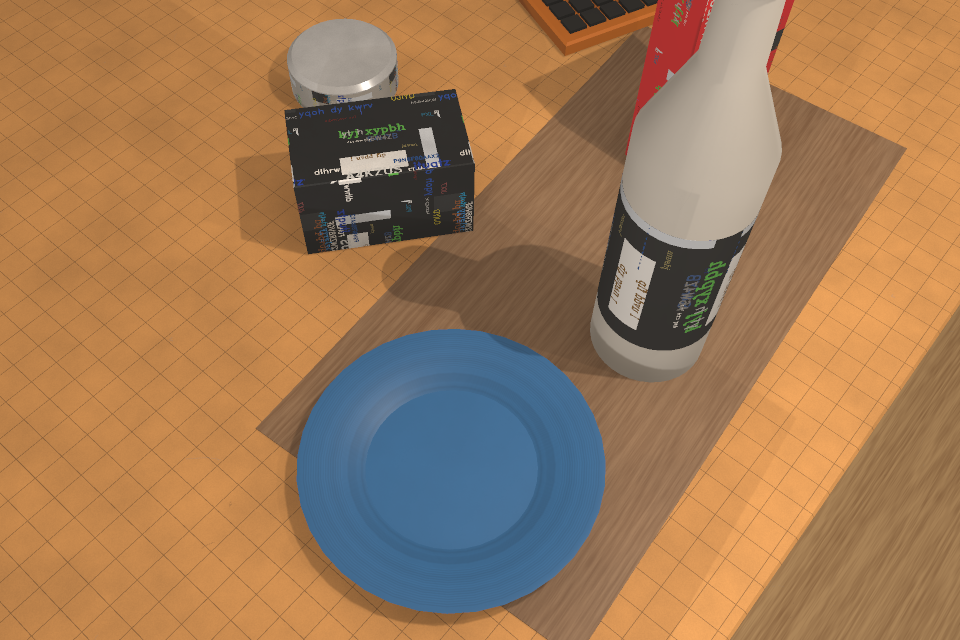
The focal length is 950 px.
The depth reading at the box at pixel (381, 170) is 24.5 inches.
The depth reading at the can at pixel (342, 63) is 28.8 inches.
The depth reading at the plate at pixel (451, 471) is 22.9 inches.
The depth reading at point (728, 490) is 22.9 inches.
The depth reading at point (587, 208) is 27.6 inches.
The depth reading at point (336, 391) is 23.6 inches.
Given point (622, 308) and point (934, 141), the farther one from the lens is point (934, 141).
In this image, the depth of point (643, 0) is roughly 31.8 inches.
